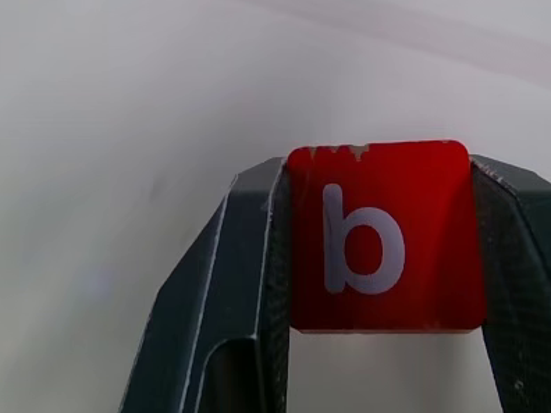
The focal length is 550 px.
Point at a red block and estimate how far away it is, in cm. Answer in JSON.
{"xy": [387, 259], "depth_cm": 9.2}
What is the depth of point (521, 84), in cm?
13.8
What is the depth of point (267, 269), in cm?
6.8
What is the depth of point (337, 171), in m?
0.096
